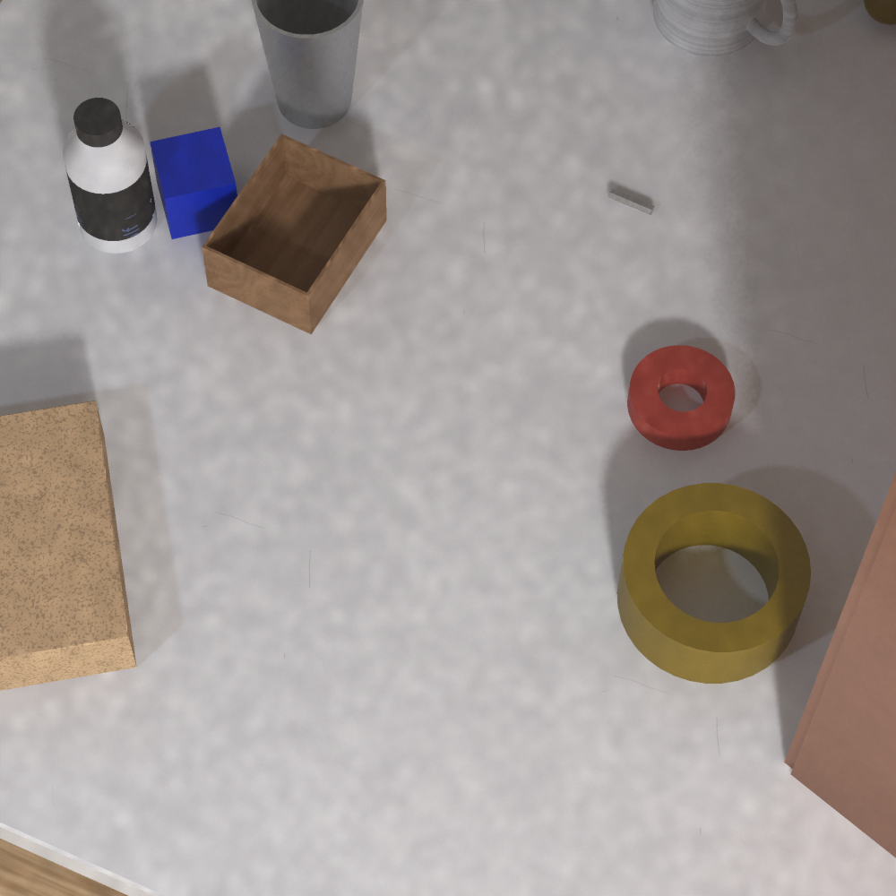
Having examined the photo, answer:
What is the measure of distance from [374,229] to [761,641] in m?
0.401

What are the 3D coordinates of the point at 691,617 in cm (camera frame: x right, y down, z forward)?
(14.6, 10.2, 139.1)

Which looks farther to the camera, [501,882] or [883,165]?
[883,165]

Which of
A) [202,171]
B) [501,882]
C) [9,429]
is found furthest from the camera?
[202,171]

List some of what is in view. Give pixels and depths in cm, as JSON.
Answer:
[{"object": "bottle", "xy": [109, 178], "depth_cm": 149.7}]

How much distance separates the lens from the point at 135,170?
4.936 ft

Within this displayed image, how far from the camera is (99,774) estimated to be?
139.0 cm

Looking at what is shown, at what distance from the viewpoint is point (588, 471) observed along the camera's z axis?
1.492m

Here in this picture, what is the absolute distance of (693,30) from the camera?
1.634 m

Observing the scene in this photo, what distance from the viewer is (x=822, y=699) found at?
1.290m

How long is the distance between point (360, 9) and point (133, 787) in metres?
0.531

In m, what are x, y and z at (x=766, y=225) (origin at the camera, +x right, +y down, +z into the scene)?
(0.219, -0.153, 1.586)

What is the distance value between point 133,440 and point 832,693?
0.494 metres

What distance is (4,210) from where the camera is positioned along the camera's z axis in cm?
158.5

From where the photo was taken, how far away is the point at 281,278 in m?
1.558

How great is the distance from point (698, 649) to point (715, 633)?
1.5 cm

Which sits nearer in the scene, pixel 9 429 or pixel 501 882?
pixel 501 882

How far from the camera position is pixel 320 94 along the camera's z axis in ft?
5.186
